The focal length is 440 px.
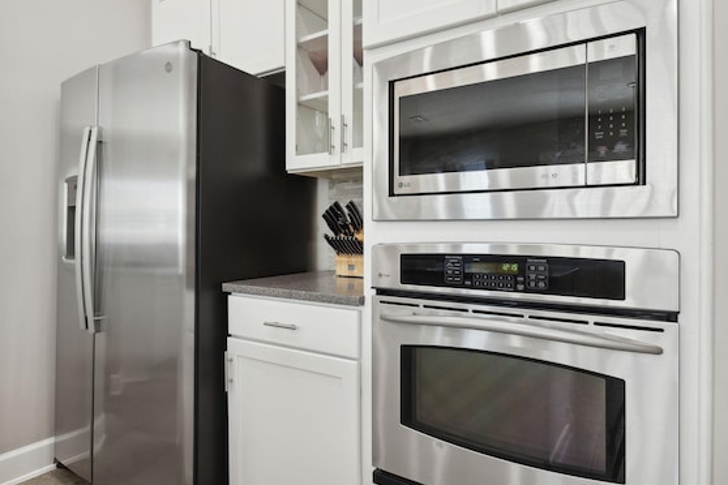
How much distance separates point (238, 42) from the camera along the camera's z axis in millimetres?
2139

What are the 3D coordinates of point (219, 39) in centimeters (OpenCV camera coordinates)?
(-73, -102, 222)

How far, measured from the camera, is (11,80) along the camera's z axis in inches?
79.3

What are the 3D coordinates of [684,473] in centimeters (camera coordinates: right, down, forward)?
(69, 50, 92)

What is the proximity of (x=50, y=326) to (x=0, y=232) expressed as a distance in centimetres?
49

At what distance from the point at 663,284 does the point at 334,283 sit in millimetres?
1101

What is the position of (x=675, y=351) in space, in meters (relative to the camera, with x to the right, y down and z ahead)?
(0.66, 0.23, 0.92)

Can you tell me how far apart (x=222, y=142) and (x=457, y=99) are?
3.04ft

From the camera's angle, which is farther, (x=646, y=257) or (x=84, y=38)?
(x=84, y=38)

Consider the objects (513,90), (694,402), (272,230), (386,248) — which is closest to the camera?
(694,402)

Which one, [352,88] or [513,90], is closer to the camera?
[513,90]

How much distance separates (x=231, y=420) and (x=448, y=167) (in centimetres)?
122

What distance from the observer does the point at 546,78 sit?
1079 mm

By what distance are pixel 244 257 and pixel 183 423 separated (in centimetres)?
64

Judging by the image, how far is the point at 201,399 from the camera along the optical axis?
5.28ft

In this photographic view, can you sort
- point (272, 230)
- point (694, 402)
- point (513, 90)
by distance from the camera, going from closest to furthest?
point (694, 402) < point (513, 90) < point (272, 230)

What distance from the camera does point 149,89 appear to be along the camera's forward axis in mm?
1638

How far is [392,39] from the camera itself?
1.34m

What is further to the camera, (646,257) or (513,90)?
(513,90)

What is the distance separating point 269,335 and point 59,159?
4.63 ft

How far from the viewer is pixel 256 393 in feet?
5.26

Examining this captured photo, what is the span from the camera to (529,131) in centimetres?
111

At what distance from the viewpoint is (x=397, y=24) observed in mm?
1324
